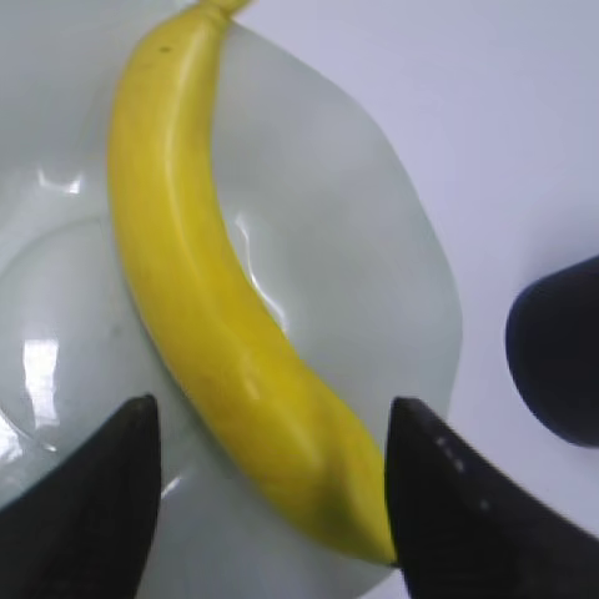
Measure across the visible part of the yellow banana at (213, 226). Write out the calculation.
True span ≈ 16.6 cm
Endpoints: (155, 27), (302, 532)
Span in pixels = √((302 − 155)² + (532 − 27)²) = 526 px
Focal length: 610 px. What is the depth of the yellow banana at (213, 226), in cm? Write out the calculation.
Distance from the camera = focal length × true span ÷ span in pixels = 610 × 16.6 ÷ 526 = 19.3 cm
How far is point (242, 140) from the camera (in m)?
0.221
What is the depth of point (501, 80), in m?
0.310
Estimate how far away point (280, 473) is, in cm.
17.8
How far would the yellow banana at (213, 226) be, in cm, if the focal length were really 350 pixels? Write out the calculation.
Distance from the camera = focal length × true span ÷ span in pixels = 350 × 16.6 ÷ 526 = 11.0 cm
